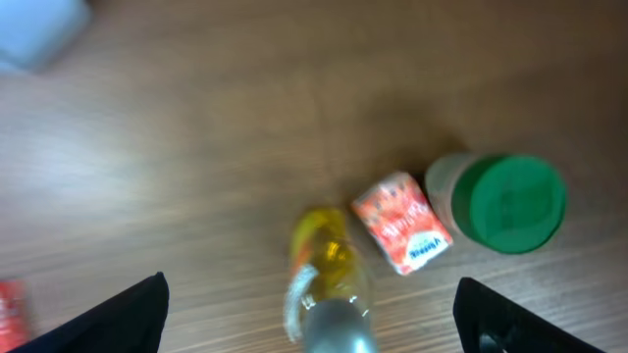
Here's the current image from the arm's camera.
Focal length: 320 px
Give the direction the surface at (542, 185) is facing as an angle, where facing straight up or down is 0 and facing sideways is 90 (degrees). about 1 degree
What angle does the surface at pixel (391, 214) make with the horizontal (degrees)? about 1 degree
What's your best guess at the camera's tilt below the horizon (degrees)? about 84 degrees
